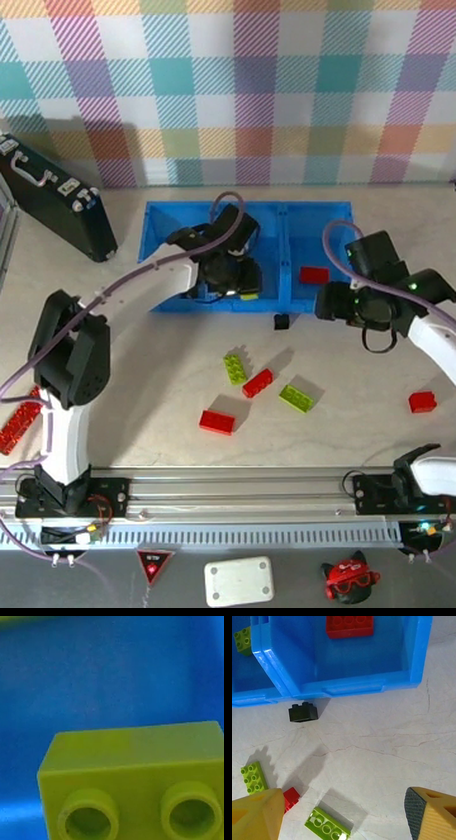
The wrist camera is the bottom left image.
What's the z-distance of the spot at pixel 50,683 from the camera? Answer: 19.0 cm.
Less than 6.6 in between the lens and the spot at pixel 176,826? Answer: Yep.
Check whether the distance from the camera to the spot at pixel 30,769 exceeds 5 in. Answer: Yep.
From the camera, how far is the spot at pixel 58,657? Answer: 19.0 cm.
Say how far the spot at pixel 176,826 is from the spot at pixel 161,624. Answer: 14.4 cm.
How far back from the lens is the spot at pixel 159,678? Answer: 20.2 cm.
